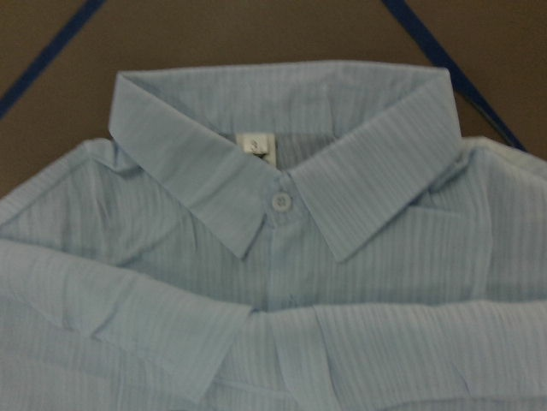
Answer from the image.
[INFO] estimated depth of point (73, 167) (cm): 27.0
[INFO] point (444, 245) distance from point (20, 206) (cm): 28.5
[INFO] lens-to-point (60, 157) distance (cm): 27.5
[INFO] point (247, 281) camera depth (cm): 25.2
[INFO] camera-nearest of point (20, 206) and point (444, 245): point (444, 245)
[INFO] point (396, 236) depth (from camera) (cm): 23.6
